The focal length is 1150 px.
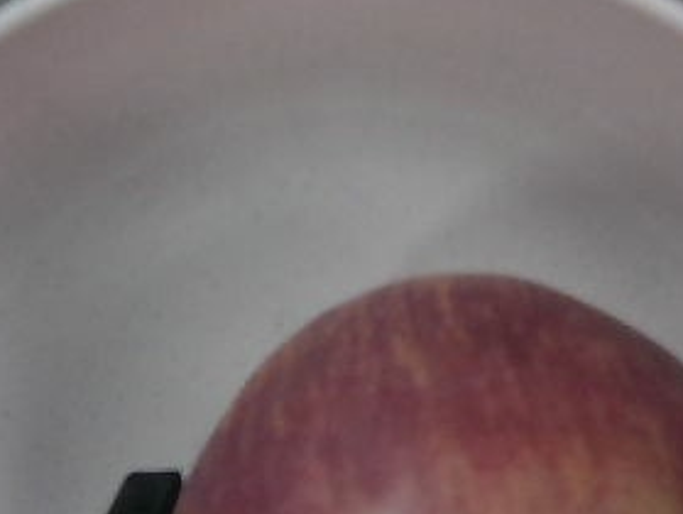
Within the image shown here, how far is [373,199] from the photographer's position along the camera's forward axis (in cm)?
18.2

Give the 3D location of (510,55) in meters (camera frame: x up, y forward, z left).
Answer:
(0.029, 0.165, -0.025)

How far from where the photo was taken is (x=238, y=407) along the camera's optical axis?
0.423ft

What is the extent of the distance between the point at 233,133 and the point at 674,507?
9.8 cm

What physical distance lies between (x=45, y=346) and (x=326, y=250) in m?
0.050

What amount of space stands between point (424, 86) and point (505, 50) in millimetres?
14

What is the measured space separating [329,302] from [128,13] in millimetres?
56

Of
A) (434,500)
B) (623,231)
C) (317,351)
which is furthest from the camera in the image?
(623,231)

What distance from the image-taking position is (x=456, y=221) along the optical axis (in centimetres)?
18.2

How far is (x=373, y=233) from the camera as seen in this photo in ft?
0.604

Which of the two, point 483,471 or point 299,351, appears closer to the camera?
point 483,471

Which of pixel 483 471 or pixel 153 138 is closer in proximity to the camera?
pixel 483 471

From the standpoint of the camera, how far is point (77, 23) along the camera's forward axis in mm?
162

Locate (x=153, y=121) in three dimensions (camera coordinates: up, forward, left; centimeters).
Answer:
(2.1, 17.7, 2.9)

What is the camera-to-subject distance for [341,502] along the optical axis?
103 mm

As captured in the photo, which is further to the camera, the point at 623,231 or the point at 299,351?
the point at 623,231

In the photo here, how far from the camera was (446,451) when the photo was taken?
0.104m

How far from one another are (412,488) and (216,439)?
3.3 centimetres

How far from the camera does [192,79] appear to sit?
0.173m

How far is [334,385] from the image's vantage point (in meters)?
0.115

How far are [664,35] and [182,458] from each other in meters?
0.106

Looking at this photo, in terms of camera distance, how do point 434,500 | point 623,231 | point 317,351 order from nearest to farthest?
1. point 434,500
2. point 317,351
3. point 623,231

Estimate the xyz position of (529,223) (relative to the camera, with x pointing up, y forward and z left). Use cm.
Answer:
(0.5, 18.1, -3.0)
